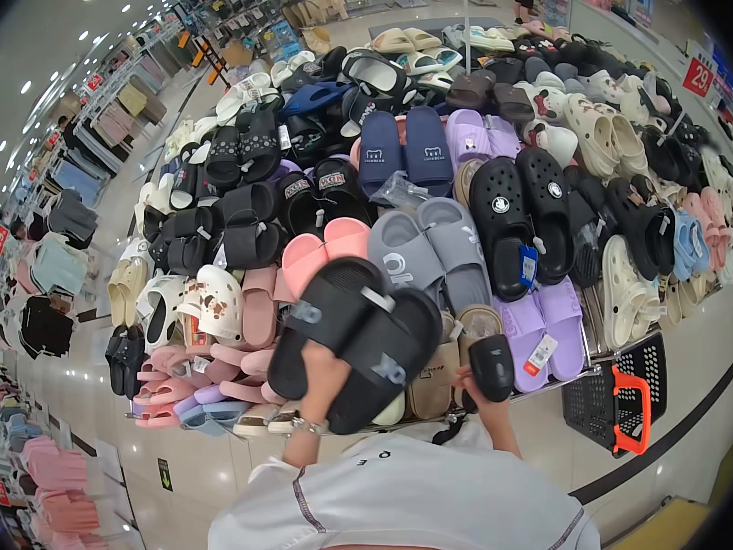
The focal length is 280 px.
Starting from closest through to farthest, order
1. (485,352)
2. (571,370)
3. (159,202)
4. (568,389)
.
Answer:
(485,352) → (571,370) → (159,202) → (568,389)

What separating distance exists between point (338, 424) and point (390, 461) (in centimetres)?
19.5

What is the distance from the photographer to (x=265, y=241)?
2.005ft

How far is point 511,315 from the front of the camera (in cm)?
52.2

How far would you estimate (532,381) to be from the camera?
1.642ft

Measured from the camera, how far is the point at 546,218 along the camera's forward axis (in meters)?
0.468

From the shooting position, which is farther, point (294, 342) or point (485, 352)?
point (294, 342)

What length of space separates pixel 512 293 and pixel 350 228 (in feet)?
1.173

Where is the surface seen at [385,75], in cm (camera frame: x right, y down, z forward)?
(6.0, -54.6, 63.0)

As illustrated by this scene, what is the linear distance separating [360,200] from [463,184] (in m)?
0.247

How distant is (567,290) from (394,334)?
0.406 meters

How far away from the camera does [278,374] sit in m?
0.421

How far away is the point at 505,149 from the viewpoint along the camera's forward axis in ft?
1.835

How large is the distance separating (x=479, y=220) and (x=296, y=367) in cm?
42.9

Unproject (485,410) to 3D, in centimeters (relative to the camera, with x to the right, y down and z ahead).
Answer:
(17.2, 19.1, 34.1)

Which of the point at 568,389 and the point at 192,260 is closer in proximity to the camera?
the point at 192,260

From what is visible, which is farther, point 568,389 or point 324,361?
point 568,389

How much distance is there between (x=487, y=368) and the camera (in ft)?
1.104

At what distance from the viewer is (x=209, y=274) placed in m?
0.603

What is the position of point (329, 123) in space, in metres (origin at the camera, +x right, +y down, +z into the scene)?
(-0.124, -0.536, 0.889)

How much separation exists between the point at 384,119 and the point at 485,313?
492mm

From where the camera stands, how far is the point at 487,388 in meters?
0.337

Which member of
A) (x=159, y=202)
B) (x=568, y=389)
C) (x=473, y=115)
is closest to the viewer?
(x=473, y=115)
